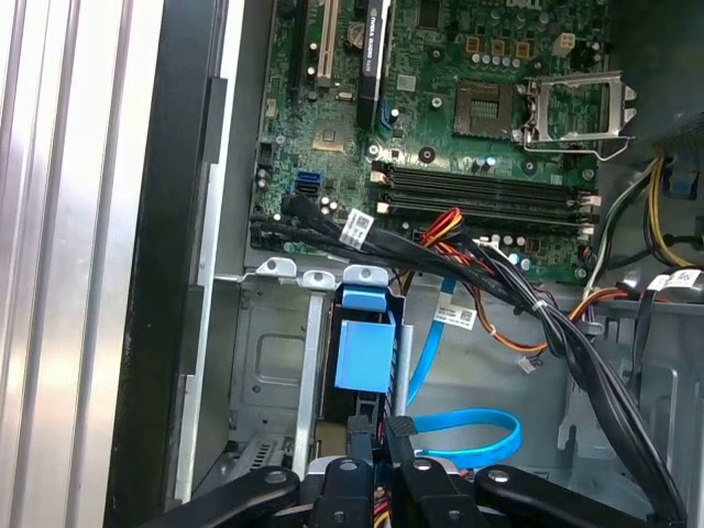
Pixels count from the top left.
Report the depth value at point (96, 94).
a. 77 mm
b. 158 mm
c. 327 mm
c. 327 mm
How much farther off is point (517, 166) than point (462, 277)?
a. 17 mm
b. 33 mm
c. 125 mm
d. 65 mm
d. 65 mm
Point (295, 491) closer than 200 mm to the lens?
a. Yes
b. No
a. Yes
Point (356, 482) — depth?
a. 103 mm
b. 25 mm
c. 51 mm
a. 103 mm
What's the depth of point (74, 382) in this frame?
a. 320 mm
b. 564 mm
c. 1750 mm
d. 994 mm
a. 320 mm
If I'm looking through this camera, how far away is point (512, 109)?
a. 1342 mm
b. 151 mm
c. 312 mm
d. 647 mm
c. 312 mm
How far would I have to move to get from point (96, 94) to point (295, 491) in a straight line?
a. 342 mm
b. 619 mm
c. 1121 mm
a. 342 mm
